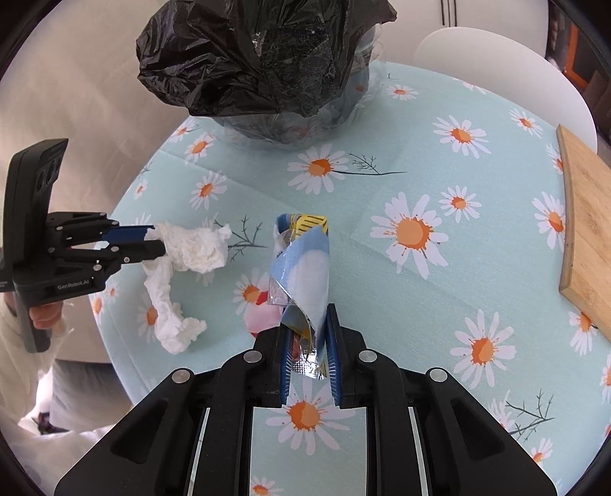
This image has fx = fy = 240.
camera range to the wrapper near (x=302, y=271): 10.0 centimetres.
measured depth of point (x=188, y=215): 24.3 centimetres.
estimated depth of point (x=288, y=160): 22.7 centimetres.
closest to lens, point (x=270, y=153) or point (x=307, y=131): Point (x=307, y=131).
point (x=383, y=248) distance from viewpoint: 16.6 centimetres.
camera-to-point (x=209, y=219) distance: 22.9 centimetres.
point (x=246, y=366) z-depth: 7.0 centimetres.
